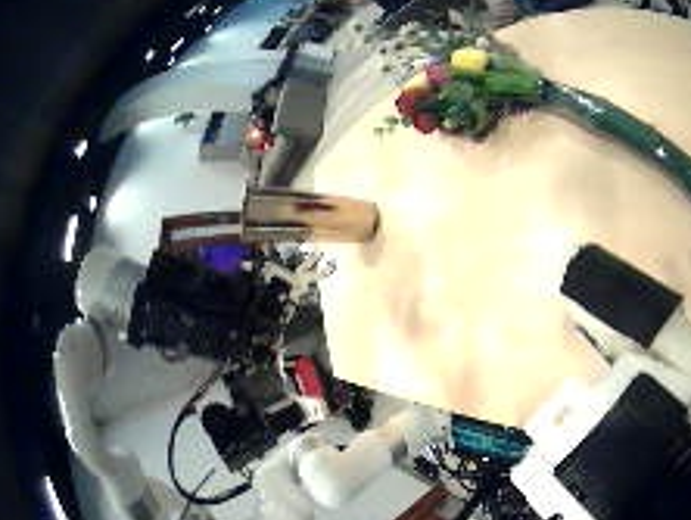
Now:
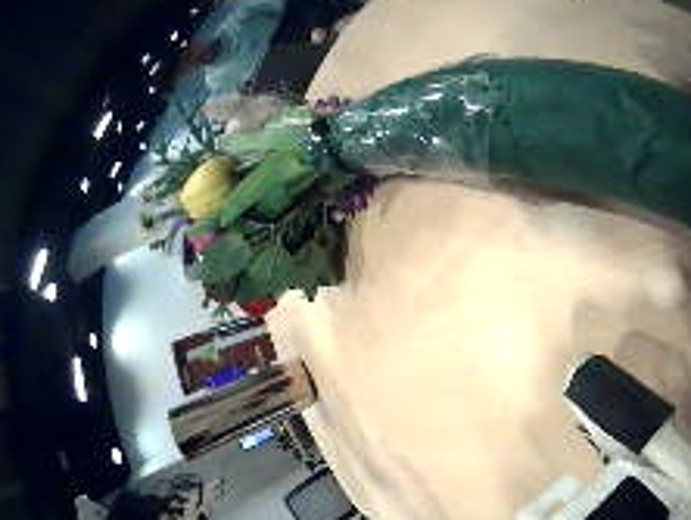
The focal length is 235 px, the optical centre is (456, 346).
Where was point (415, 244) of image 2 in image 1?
[547, 137]
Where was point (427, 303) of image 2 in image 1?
[544, 159]
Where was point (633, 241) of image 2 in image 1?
[626, 158]
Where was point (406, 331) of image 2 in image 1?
[523, 169]
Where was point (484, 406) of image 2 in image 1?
[558, 204]
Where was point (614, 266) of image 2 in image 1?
[620, 162]
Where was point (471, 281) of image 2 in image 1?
[569, 155]
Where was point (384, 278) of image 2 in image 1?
[519, 145]
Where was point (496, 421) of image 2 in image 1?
[562, 211]
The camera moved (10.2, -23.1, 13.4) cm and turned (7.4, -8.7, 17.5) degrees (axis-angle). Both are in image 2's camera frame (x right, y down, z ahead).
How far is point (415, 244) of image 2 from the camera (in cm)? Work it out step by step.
In image 1: (547, 137)
Lens distortion: too large to triangulate
Estimated depth ≈ 13.6 cm
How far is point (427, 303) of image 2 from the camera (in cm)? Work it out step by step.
In image 1: (544, 159)
Lens distortion: too large to triangulate
Estimated depth ≈ 14.5 cm
